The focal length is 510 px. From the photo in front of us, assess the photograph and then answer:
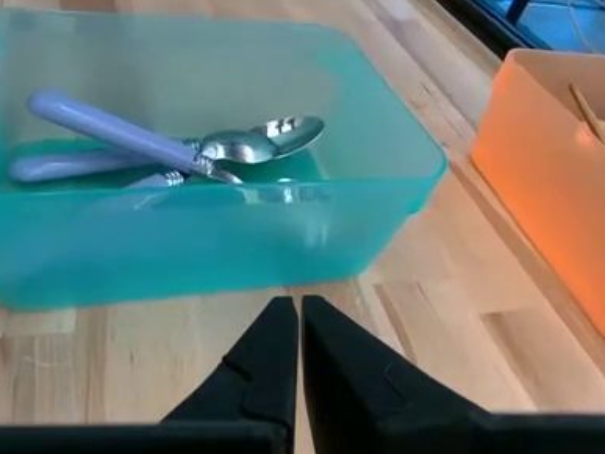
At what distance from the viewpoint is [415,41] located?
1.518 feet

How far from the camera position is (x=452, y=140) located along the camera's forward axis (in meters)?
0.36

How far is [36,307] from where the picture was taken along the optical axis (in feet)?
0.61

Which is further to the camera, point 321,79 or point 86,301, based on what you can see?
point 321,79

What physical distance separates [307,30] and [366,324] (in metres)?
0.15

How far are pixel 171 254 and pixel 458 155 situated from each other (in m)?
0.23

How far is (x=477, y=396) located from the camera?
0.704 feet

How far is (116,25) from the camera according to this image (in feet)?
0.77

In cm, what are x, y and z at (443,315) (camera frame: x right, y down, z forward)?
(6.4, 4.1, 24.1)

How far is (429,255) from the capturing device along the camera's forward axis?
10.55 inches

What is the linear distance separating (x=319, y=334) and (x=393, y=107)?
0.555 feet

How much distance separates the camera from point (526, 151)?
29.0cm

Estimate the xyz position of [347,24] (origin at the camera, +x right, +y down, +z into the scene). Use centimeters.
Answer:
(3.9, -18.0, 45.9)

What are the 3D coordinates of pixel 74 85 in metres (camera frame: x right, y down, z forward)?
(-0.115, -0.071, 0.244)

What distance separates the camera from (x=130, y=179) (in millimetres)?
250

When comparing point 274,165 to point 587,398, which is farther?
point 274,165

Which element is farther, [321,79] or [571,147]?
[321,79]

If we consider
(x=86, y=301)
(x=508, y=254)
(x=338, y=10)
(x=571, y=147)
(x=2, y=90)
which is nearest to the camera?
(x=86, y=301)

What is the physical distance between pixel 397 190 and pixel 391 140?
4.2 centimetres

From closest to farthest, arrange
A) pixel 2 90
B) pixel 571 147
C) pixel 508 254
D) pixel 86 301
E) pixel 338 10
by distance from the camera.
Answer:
pixel 86 301 < pixel 2 90 < pixel 571 147 < pixel 508 254 < pixel 338 10

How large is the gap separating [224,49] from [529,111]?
0.548 ft

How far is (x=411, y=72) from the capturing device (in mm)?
417

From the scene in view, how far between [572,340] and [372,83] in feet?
0.51
